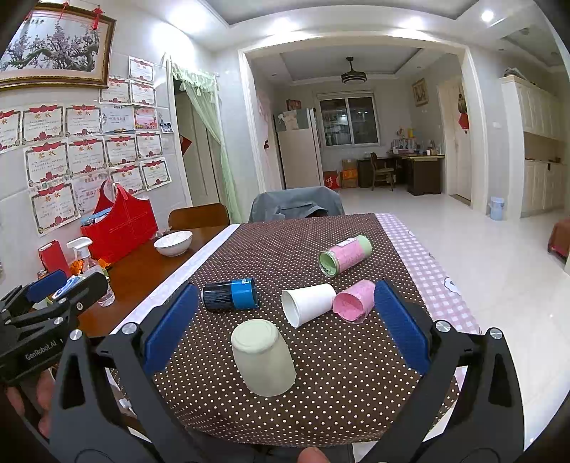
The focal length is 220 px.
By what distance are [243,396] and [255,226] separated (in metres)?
0.76

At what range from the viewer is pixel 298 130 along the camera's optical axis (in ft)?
12.57

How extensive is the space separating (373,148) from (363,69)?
1.93 m

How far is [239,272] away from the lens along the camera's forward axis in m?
0.60

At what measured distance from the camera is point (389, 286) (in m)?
0.10

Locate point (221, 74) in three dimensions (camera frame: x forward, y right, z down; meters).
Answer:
(2.250, -0.808, -1.848)

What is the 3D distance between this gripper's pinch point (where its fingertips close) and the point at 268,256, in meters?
0.54

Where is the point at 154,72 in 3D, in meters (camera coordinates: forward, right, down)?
(1.204, -1.036, -1.170)

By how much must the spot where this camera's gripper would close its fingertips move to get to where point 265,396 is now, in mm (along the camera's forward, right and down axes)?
(104, -29, 211)

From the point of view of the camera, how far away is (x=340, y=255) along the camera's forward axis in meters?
0.49

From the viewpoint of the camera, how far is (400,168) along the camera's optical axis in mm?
4233

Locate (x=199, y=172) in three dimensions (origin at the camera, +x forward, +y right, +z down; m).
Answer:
(2.497, -1.048, -0.583)

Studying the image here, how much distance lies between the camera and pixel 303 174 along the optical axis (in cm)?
409.4

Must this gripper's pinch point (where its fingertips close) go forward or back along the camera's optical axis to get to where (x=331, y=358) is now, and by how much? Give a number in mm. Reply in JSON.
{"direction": "forward", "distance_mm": 157}

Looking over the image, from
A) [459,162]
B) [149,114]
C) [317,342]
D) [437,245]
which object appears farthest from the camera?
[459,162]

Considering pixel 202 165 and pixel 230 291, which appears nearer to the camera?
pixel 230 291

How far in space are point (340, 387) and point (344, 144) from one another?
528.8cm

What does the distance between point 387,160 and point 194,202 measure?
13.390 feet

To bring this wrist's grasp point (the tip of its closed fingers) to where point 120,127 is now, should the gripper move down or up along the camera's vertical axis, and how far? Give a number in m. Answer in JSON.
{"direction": "up", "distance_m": 0.612}

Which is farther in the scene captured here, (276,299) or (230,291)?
(276,299)

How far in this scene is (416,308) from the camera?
0.08 metres

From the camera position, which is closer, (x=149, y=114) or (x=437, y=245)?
(x=149, y=114)

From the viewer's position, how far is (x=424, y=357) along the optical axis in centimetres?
6.1

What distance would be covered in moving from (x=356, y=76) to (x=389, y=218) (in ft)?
11.48

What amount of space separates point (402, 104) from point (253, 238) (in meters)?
5.32

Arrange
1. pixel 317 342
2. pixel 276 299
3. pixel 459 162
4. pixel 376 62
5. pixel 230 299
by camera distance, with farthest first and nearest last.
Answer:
pixel 376 62 → pixel 459 162 → pixel 276 299 → pixel 230 299 → pixel 317 342

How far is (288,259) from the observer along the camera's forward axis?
2.077 feet
